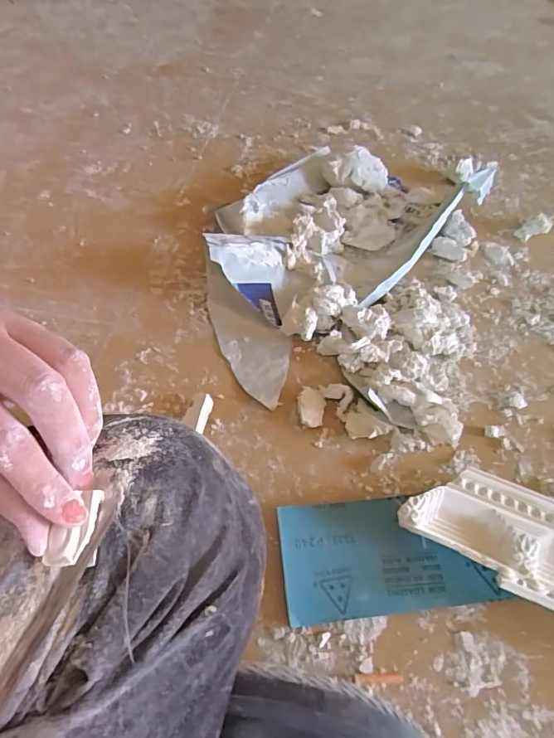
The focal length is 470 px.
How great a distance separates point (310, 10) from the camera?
1.219 m

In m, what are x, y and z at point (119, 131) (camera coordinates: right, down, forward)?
(-0.277, -0.416, 0.828)

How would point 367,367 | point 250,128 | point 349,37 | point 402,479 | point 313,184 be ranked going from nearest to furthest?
point 402,479, point 367,367, point 313,184, point 250,128, point 349,37

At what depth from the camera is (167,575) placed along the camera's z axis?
0.666ft

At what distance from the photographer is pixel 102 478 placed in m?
0.221

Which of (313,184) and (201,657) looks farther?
(313,184)

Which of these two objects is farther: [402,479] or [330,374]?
[330,374]

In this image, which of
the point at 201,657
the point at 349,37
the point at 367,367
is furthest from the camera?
the point at 349,37

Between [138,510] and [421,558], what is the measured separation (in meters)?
0.317

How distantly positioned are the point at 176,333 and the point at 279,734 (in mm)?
417

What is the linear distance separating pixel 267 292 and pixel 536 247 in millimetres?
413

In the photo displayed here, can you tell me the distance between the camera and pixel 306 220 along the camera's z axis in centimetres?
63.7

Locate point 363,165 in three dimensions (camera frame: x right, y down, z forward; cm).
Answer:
(13.4, -31.4, 73.0)

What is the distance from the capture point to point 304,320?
555 mm

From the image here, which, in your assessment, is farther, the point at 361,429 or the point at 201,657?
the point at 361,429

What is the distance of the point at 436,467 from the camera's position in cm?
49.4

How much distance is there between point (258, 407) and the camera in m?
0.528

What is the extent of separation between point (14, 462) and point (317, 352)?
1.362 ft

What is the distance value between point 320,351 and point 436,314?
0.502 ft

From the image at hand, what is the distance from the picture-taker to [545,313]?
0.623 metres

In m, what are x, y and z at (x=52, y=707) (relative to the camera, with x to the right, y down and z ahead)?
(-0.093, 0.140, 0.195)

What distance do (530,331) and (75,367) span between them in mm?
578

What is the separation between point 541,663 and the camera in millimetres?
397
